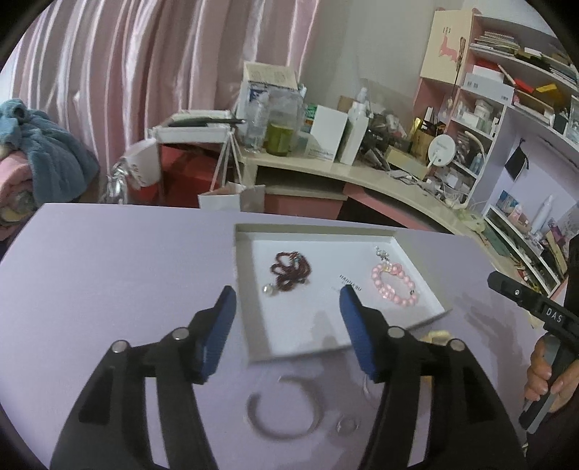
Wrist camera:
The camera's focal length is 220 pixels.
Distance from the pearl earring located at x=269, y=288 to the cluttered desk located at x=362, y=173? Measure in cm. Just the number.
64.1
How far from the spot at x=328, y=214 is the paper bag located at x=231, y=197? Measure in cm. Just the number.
39.5
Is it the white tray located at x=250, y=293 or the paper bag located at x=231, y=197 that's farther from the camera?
paper bag
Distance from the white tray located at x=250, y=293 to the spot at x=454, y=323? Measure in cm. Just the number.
32.5
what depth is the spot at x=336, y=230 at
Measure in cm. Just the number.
35.9
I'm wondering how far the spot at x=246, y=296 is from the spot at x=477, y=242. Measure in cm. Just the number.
80.0
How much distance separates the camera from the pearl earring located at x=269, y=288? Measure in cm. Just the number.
26.1
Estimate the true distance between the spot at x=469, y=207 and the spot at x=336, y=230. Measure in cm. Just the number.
83.5
